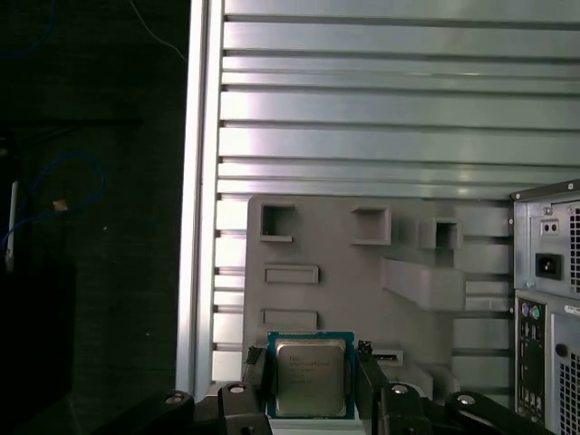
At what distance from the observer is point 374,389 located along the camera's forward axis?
0.380 ft

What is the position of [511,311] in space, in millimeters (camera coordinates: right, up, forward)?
(233, -94, 373)

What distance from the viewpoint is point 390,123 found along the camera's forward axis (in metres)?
0.389

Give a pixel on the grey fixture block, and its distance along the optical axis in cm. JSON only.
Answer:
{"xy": [343, 290], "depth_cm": 37.3}

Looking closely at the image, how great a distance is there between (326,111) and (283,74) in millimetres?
63

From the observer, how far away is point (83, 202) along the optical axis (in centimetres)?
124.0

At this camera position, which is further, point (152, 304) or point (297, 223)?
point (152, 304)

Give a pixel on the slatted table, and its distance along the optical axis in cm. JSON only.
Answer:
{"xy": [381, 109], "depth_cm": 39.0}

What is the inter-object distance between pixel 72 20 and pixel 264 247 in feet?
4.573

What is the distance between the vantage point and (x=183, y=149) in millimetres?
1242

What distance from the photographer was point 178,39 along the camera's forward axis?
1.268m

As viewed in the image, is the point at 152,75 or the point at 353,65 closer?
the point at 353,65

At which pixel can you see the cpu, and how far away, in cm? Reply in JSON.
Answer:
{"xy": [310, 374], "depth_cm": 14.7}

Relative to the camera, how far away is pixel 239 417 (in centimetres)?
9.1

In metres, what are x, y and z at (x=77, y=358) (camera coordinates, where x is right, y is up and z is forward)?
(-0.723, -0.464, 1.205)

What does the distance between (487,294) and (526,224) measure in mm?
84

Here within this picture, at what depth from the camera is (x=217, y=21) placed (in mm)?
396

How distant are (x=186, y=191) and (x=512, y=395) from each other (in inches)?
16.07

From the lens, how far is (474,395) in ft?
0.356

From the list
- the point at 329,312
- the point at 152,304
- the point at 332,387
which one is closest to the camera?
the point at 332,387
